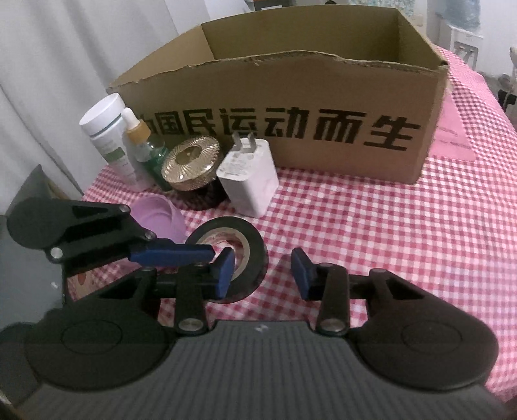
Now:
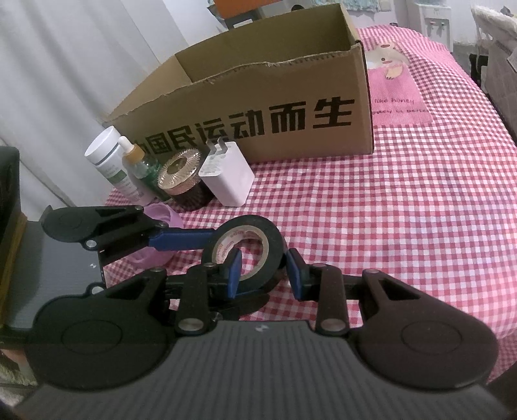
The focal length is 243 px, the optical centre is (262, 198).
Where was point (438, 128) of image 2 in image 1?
[480, 169]
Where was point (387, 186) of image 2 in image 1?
[427, 227]
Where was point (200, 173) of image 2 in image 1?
[219, 173]
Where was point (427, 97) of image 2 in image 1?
[470, 132]
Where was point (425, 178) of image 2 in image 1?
[464, 224]
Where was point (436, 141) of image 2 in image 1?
[476, 184]
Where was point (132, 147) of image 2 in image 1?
[137, 123]
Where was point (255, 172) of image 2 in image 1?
[280, 178]
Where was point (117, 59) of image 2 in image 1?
[135, 23]
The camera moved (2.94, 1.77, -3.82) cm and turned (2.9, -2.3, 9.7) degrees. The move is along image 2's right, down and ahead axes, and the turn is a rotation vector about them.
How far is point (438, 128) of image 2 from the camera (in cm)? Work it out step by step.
Same point in image 1: (480, 169)
Lens distortion: too large to triangulate
Estimated depth ≈ 19.7 cm
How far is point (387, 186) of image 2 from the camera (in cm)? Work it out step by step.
Same point in image 1: (427, 227)
Lens distortion: too large to triangulate
Estimated depth ≈ 18.5 cm
